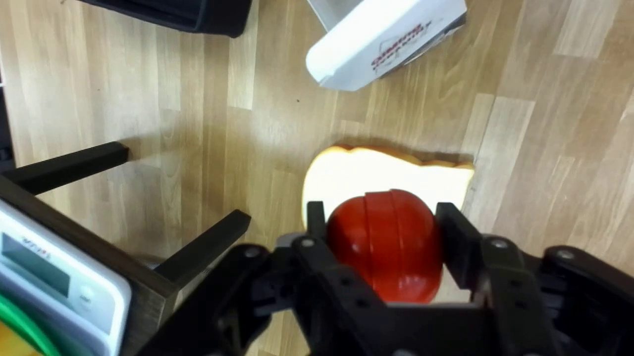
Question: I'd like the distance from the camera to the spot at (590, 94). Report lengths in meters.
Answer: 0.249

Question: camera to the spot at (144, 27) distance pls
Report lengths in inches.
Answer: 13.7

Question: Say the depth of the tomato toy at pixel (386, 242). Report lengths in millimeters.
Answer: 139

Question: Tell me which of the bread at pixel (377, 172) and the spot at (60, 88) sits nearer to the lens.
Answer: bread at pixel (377, 172)

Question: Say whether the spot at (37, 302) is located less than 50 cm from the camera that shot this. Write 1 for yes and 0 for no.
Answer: 1

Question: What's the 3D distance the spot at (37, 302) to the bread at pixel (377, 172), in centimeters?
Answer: 26.7

